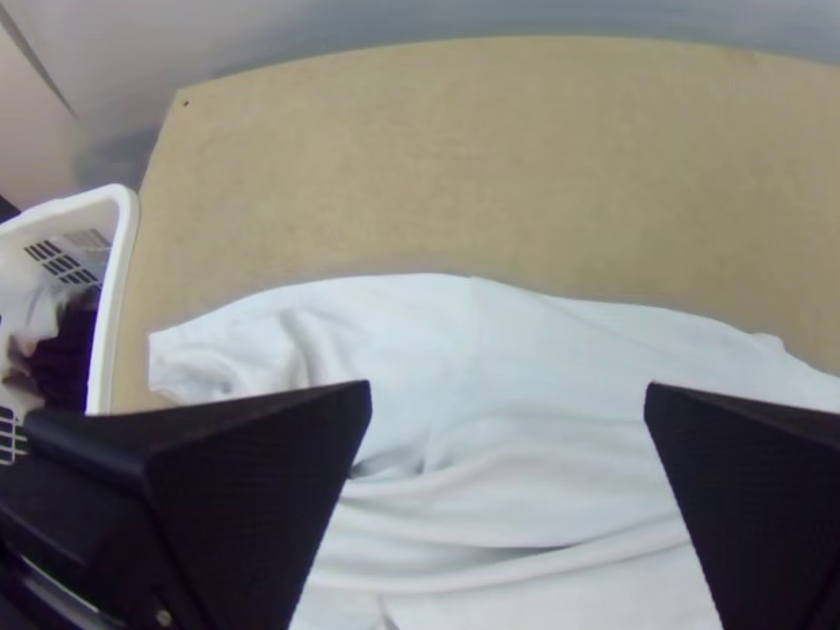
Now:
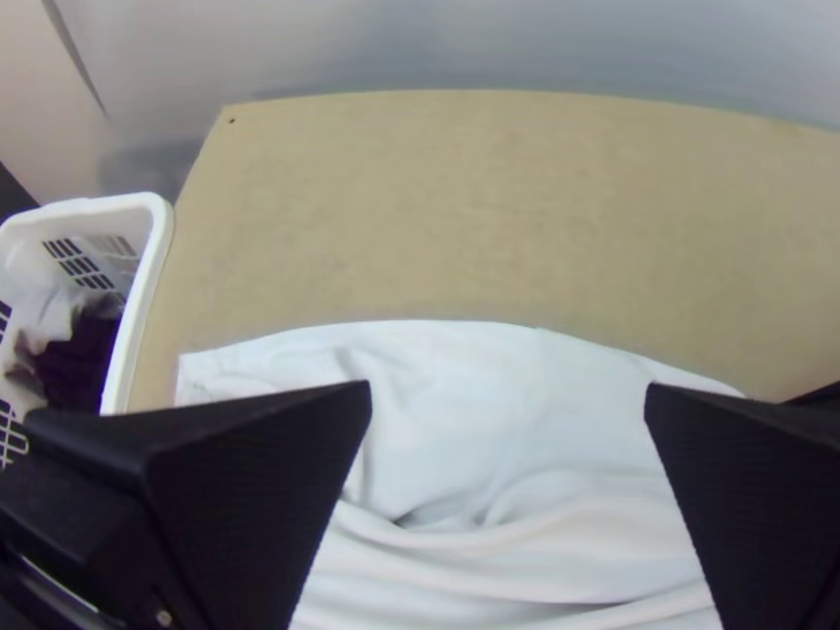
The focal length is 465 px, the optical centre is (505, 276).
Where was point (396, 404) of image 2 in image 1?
[338, 361]
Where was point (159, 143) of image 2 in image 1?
[127, 133]
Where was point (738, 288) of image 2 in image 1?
[689, 221]
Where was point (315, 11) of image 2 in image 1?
out of view
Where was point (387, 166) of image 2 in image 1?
[330, 128]
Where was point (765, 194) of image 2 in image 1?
[719, 124]
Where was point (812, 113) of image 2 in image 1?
[777, 42]
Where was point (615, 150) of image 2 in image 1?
[558, 89]
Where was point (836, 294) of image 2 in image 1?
[799, 223]
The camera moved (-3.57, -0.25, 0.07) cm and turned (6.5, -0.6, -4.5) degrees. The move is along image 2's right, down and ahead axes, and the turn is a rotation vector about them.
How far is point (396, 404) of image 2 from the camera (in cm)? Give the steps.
Match in image 1: (338, 361)
Lens distortion: too large to triangulate
Estimated depth: about 25.0 cm
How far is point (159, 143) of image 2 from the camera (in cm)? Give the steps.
Match in image 1: (127, 133)
Lens distortion: too large to triangulate
Estimated depth: about 59.0 cm
